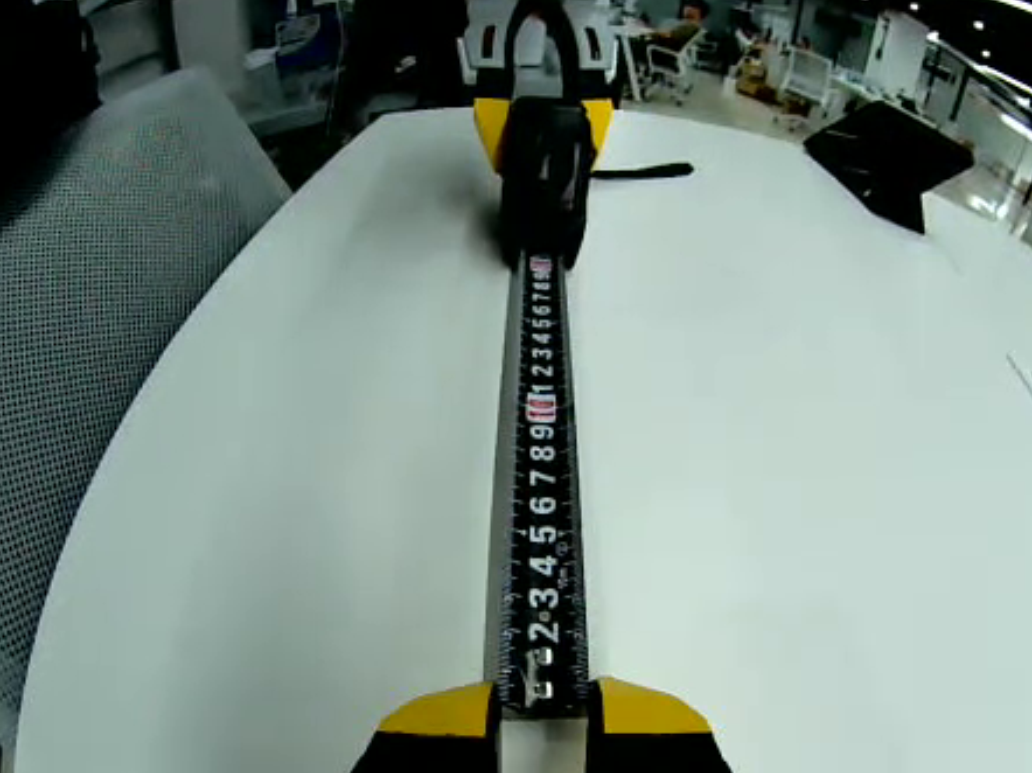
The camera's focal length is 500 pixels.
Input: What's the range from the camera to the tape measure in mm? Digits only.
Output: 130
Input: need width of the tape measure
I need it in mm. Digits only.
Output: 22
